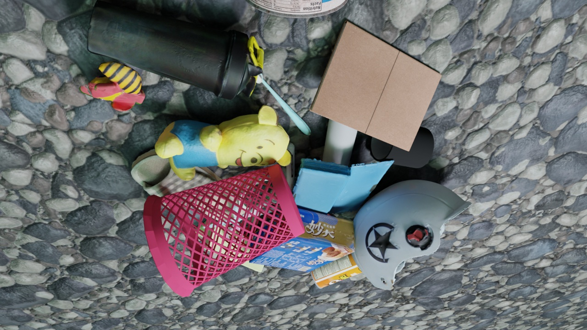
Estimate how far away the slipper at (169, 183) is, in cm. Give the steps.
Edges: (142, 154), (219, 180)
True size parallel to the image plane ≈ 15.9 cm
Size in pixels = sqrt((219 - 142)^2 + (180 - 154)^2) = 81 px
Focal length ≈ 420 px
Distance = focal length * true size / size in pixels = 420 * 15.9 / 81 = 82.4 cm
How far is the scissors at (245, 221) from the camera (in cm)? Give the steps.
Edges: (202, 221), (285, 223)
True size parallel to the image plane ≈ 17.4 cm
Size in pixels = sqrt((285 - 202)^2 + (223 - 221)^2) = 83 px
Distance = focal length * true size / size in pixels = 420 * 17.4 / 83 = 88.0 cm
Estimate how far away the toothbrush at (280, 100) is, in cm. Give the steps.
Edges: (257, 75), (310, 134)
True size parallel to the image plane ≈ 13.4 cm
Size in pixels = sqrt((310 - 257)^2 + (134 - 75)^2) = 79 px
Distance = focal length * true size / size in pixels = 420 * 13.4 / 79 = 71.2 cm
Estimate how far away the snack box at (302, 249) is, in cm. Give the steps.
Edges: (250, 263), (352, 222)
True size parallel to the image plane ≈ 23.7 cm
Size in pixels = sqrt((352 - 250)^2 + (263 - 222)^2) = 110 px
Distance = focal length * true size / size in pixels = 420 * 23.7 / 110 = 90.5 cm
